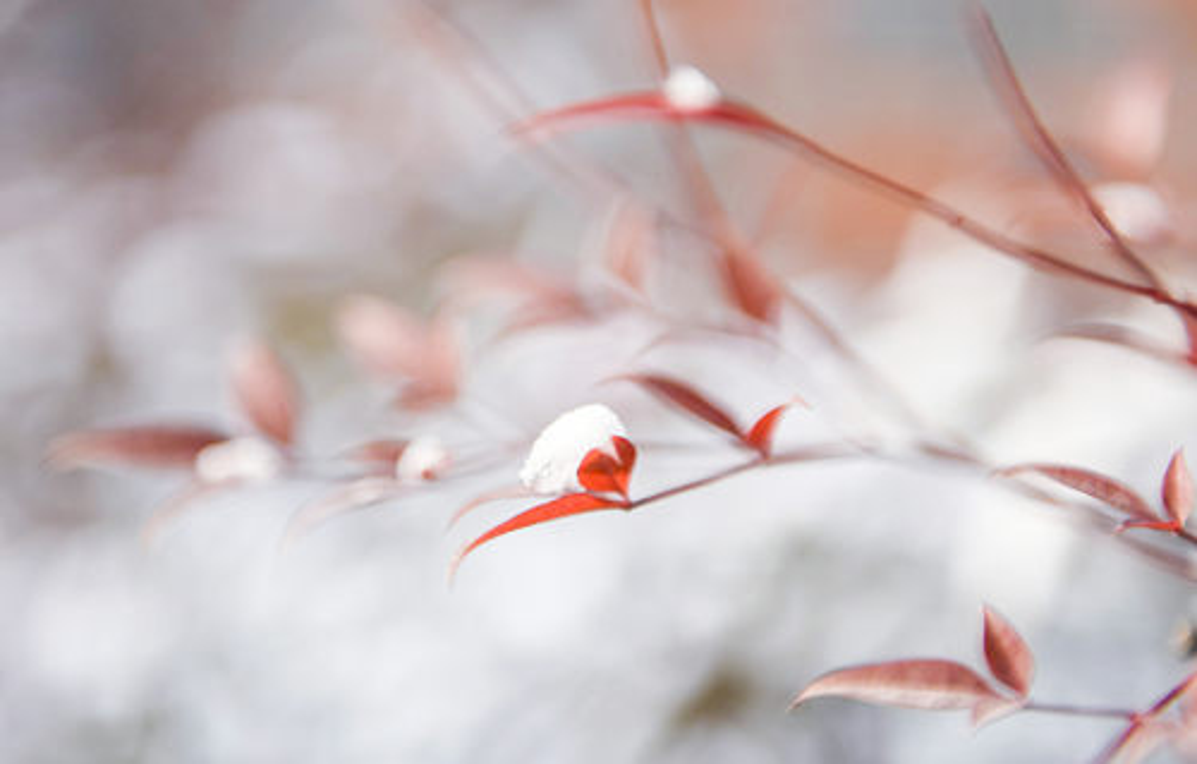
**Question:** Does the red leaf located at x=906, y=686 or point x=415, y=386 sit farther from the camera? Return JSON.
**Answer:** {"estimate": "point x=415, y=386"}

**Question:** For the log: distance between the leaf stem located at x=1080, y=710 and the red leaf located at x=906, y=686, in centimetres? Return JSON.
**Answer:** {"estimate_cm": 4.1}

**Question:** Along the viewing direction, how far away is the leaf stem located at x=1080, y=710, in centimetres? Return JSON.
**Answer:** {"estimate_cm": 33.0}

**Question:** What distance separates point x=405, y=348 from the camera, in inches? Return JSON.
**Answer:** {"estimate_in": 17.4}

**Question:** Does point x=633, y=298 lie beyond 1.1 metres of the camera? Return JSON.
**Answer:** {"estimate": false}

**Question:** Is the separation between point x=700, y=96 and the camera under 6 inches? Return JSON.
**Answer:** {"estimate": false}

